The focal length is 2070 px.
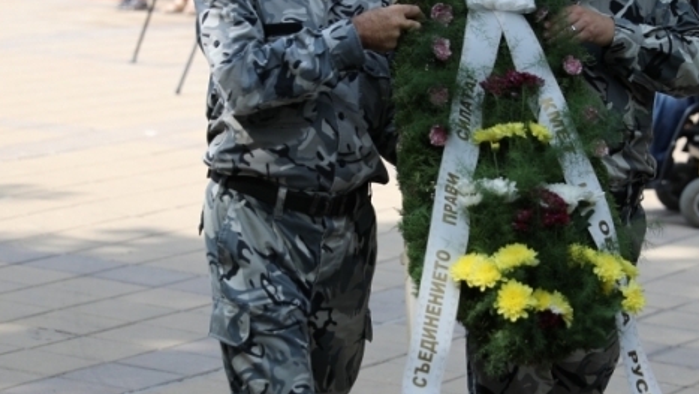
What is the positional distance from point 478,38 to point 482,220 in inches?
15.9

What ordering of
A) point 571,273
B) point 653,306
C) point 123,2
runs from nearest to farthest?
point 571,273 → point 653,306 → point 123,2

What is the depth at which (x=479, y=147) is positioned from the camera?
15.0 feet

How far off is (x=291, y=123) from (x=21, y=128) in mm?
8383

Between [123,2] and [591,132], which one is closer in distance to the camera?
[591,132]

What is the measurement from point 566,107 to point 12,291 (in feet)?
15.1

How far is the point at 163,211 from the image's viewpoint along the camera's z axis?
34.4 ft

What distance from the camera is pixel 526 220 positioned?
447 cm

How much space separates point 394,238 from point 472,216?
5642 millimetres

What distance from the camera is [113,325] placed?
324 inches

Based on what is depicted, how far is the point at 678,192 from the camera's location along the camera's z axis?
1103 cm

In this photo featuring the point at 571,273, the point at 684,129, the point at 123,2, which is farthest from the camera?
the point at 123,2

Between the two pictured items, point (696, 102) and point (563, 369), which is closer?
point (563, 369)

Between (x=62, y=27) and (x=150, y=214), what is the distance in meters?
8.05

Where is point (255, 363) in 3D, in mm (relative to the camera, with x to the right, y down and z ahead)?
(-210, 369, 4603)

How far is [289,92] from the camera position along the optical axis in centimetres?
444

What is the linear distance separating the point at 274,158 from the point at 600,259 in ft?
2.47

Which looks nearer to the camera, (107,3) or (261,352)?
(261,352)

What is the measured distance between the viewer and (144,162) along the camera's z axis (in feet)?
38.8

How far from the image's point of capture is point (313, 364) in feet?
15.7

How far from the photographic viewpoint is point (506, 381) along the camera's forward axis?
4.61 meters

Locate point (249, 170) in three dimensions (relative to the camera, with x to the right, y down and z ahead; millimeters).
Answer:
(-223, -60, 4616)

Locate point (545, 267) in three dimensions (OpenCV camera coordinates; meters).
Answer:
(0.42, 0.15, 4.46)
